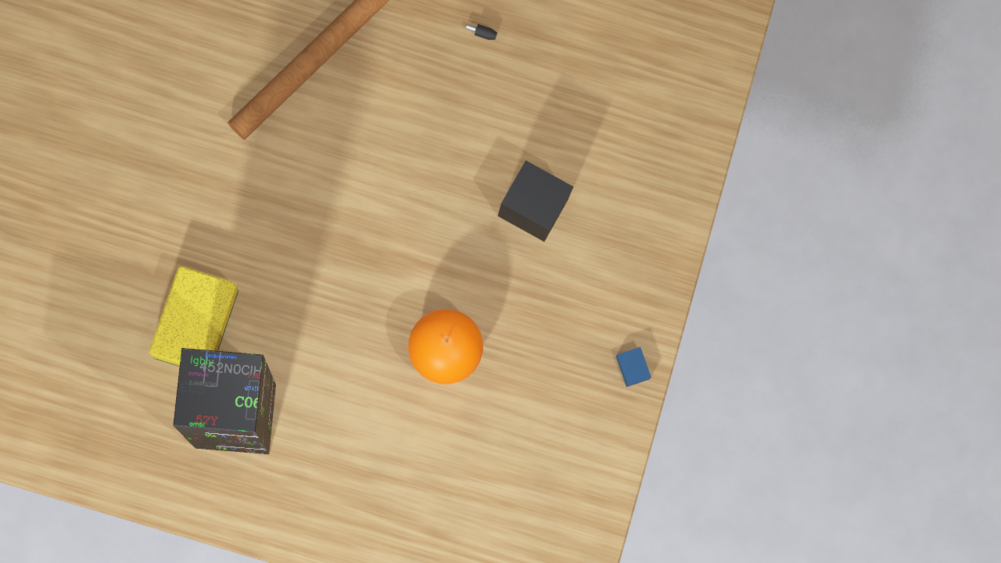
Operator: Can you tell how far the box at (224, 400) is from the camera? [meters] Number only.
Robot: 1.62
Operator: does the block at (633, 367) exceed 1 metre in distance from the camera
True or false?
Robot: True.
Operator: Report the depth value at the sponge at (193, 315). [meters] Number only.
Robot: 1.80
